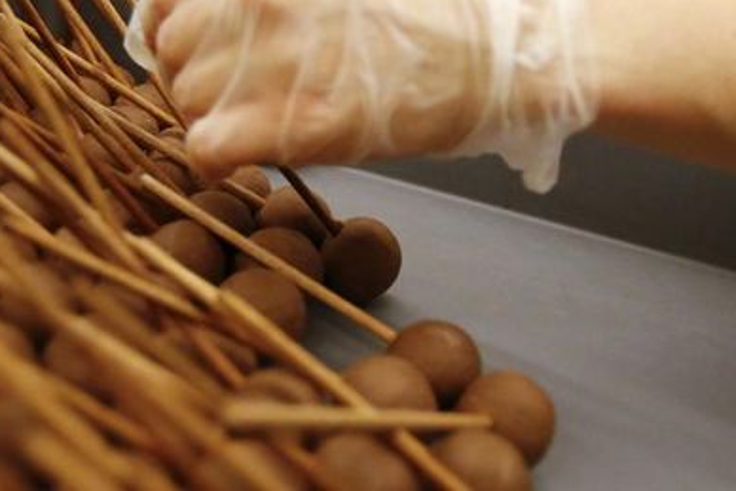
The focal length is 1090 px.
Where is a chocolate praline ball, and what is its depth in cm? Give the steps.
Position in the image: (515, 410)
Endpoints: (475, 380), (551, 438)
Size in pixels = sqrt((551 - 475)**2 + (438 - 380)**2) = 96 px
True size ~ 2.9 cm
Depth = focal length * true size / size in pixels = 1090 * 2.9 / 96 = 32.9 cm
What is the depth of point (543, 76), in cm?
33.1
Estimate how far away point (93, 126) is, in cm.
37.3
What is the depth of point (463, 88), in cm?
32.8
